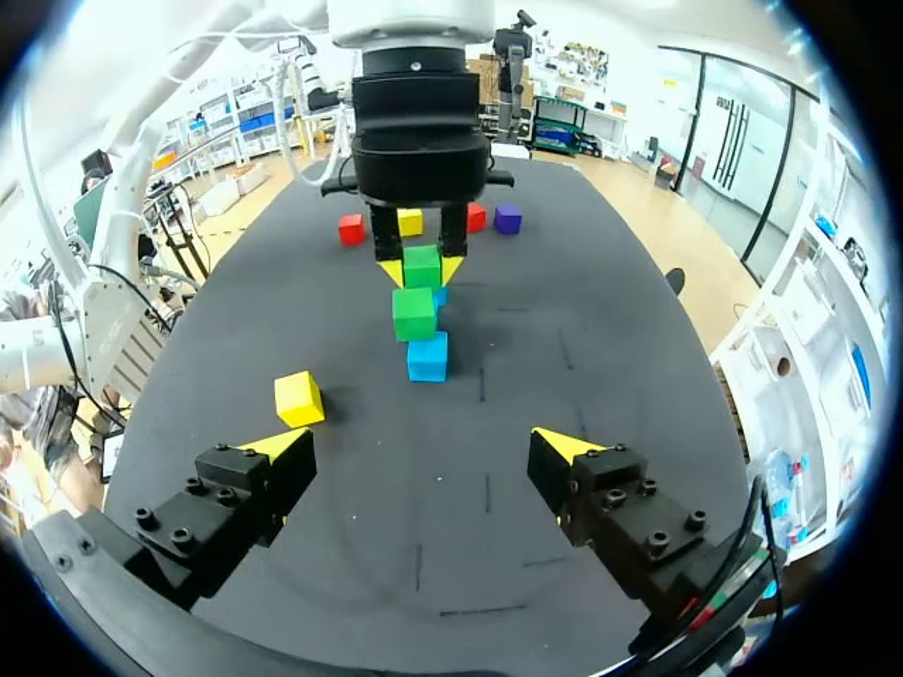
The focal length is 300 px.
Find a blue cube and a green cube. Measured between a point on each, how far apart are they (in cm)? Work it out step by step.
Blue cube: at (428, 356), depth ≈ 22.5 cm
Green cube: at (412, 303), depth ≈ 22.0 cm
Offset across the image ≈ 4.1 cm
Depth offset = 22.5 - 22.0 = 0.5 cm
Straight-line distance = sqrt(offset across the image^2 + depth offset^2) = sqrt(4.1^2 + 0.5^2) = 4.1 cm
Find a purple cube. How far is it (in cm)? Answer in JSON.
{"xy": [510, 217], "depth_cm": 37.3}
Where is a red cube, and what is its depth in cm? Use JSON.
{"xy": [353, 233], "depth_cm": 36.5}
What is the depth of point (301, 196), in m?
0.501
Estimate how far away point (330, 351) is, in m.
0.264
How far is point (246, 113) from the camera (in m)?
3.048
